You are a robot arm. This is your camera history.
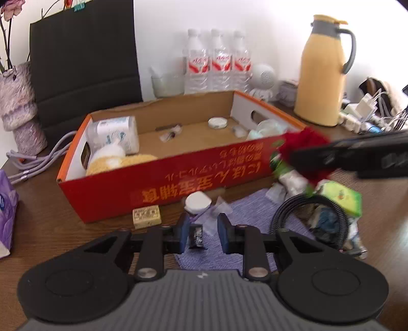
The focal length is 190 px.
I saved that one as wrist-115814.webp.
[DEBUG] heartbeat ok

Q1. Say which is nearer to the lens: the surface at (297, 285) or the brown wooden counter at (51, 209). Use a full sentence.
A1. In the comparison between the surface at (297, 285) and the brown wooden counter at (51, 209), the closer to the camera is the surface at (297, 285).

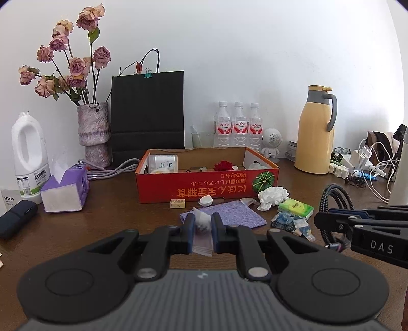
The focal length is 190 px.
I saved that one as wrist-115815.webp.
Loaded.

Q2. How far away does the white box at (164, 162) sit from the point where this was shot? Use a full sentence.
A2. From where the picture was taken, the white box at (164, 162) is about 51.9 cm away.

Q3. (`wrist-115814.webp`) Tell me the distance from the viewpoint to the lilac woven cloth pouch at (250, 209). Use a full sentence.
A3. Measured from the camera, the lilac woven cloth pouch at (250, 209) is 20.6 cm away.

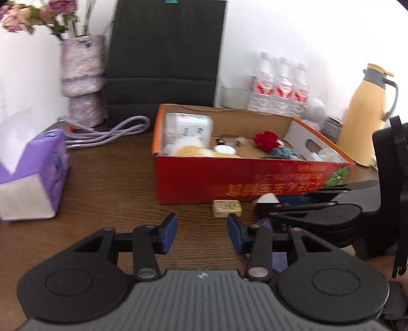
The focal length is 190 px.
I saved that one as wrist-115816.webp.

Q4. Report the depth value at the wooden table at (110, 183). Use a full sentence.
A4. The camera sees the wooden table at (110, 183) at a depth of 25.0 cm.

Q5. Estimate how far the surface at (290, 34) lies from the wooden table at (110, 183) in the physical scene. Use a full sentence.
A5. The distance of the wooden table at (110, 183) from the surface at (290, 34) is about 59.9 cm.

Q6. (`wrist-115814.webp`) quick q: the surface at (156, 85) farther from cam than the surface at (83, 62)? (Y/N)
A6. Y

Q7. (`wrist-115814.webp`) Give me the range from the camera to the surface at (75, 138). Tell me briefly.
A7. The surface at (75, 138) sits 23.1 cm from the camera.

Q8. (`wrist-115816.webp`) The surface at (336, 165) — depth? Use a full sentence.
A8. From where the picture was taken, the surface at (336, 165) is about 24.1 cm away.

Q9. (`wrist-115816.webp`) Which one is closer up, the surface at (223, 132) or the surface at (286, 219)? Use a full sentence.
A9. Looking at the surface at (223, 132) and the surface at (286, 219), the camera sits closer to the surface at (286, 219).

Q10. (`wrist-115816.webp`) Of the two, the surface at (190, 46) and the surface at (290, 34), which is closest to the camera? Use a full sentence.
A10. Checking the surface at (190, 46) against the surface at (290, 34), the one with less depth is the surface at (190, 46).

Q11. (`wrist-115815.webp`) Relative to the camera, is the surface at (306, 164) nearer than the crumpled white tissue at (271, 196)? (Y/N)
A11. N

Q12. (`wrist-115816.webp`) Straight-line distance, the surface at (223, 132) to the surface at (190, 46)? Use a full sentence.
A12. The direct distance between the surface at (223, 132) and the surface at (190, 46) works out to 21.0 cm.

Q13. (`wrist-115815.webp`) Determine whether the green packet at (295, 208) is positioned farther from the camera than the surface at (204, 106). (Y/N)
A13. N

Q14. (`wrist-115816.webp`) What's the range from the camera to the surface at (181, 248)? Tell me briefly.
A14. The depth of the surface at (181, 248) is 18.1 cm.

